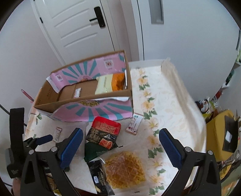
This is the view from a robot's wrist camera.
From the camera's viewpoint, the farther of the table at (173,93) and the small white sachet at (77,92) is the small white sachet.
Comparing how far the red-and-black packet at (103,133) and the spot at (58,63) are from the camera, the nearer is the red-and-black packet at (103,133).
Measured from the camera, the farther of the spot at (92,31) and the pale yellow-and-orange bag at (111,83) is the spot at (92,31).
